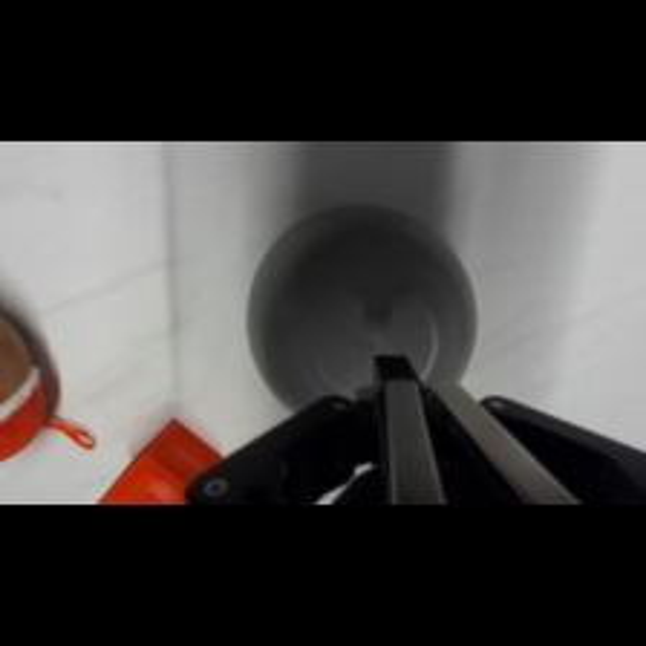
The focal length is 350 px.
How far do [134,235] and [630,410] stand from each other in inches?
17.28

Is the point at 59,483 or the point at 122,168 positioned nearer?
the point at 122,168

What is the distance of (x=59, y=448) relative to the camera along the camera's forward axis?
0.294 metres

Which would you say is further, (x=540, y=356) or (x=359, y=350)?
(x=540, y=356)

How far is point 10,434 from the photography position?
0.246 metres

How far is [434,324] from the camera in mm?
222

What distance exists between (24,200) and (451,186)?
30.7cm

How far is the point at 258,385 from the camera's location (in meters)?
0.288

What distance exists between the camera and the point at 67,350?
274 mm

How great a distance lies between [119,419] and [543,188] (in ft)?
1.253

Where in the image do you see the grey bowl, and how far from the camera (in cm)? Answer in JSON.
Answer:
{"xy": [361, 295], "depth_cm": 21.3}

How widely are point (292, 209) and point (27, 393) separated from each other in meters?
0.233

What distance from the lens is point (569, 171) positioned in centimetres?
26.0

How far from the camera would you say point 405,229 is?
22.3 cm

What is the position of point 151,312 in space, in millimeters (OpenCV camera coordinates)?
(-134, -11, 270)

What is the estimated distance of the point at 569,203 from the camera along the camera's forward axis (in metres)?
0.265

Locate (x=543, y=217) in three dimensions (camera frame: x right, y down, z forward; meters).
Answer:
(0.168, -0.084, 0.267)

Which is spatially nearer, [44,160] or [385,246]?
[385,246]

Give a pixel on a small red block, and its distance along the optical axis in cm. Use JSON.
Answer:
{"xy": [162, 474], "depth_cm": 25.2}
